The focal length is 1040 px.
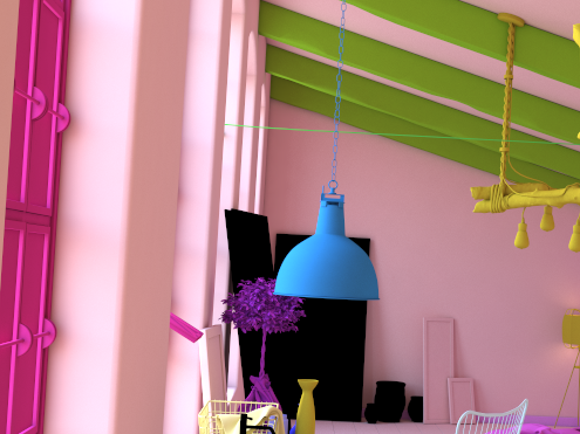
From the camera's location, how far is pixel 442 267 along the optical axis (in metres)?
12.8

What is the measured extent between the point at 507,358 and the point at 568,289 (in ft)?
3.80

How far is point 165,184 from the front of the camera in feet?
12.2

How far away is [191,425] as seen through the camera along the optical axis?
556 centimetres

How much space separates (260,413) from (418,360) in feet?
26.5

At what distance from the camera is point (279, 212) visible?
504 inches

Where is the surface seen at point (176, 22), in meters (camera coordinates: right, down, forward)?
(-0.40, -0.69, 3.76)

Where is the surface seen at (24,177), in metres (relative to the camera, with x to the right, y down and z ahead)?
(-0.66, -0.10, 2.68)

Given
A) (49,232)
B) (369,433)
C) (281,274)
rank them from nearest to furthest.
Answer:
(49,232) < (281,274) < (369,433)

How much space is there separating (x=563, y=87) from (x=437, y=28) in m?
1.85

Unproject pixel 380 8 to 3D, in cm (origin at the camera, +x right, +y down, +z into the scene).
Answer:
(62, -143, 716)

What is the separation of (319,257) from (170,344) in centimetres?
111

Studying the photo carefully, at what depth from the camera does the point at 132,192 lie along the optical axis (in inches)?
119

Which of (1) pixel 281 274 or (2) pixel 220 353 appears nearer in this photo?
(1) pixel 281 274

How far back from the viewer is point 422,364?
41.7 ft

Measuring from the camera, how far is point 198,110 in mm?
5631

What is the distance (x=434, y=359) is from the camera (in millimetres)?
12524

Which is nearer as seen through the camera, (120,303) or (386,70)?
(120,303)

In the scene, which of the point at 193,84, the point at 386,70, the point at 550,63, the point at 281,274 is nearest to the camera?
the point at 281,274

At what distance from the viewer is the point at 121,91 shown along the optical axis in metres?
3.02

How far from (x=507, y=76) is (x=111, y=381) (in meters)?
4.77

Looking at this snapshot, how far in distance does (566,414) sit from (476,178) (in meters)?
3.17

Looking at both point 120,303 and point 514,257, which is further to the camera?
point 514,257
